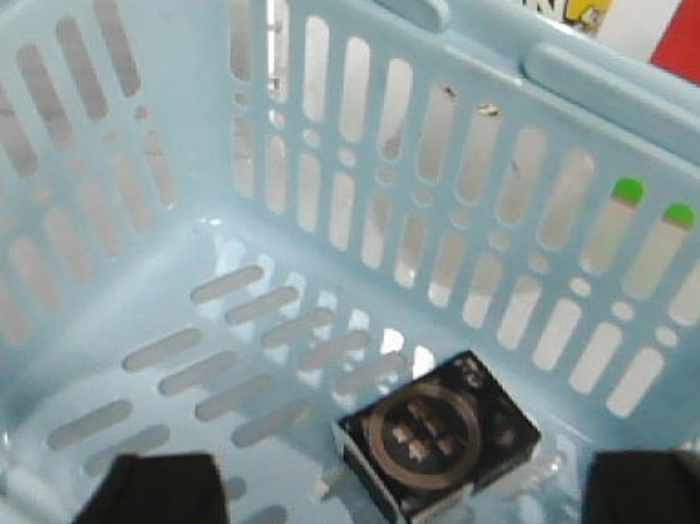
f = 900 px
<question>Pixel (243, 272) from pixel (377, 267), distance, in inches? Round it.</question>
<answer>Best guess: 3 inches.</answer>
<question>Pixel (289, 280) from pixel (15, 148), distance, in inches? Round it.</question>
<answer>Best guess: 6 inches.</answer>
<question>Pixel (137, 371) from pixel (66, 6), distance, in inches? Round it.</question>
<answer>Best guess: 7 inches.</answer>
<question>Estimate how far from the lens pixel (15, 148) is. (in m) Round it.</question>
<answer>Roughly 0.36 meters.</answer>
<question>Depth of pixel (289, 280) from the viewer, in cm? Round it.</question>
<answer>Its depth is about 46 centimeters.</answer>
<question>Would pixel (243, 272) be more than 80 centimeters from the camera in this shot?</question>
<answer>No</answer>
